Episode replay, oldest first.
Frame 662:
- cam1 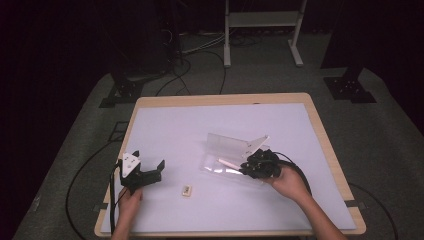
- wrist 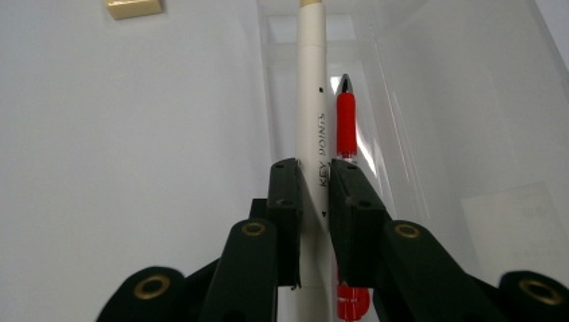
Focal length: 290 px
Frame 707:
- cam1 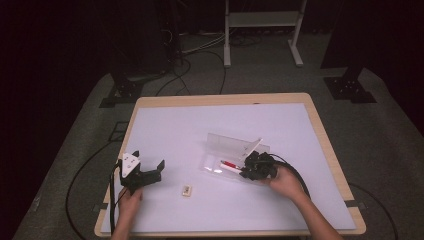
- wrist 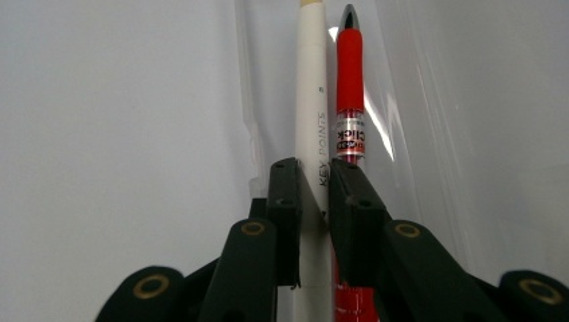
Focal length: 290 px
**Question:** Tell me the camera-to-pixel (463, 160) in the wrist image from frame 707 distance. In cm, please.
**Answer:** 12.9 centimetres.

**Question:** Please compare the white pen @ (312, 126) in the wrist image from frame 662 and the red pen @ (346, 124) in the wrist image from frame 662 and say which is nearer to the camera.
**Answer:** The white pen.

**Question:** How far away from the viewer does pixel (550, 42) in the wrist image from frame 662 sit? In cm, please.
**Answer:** 21.5 centimetres.

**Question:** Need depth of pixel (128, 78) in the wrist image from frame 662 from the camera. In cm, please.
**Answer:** 18.4 centimetres.

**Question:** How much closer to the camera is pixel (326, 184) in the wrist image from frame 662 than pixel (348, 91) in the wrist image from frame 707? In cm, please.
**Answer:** 2.0 centimetres.

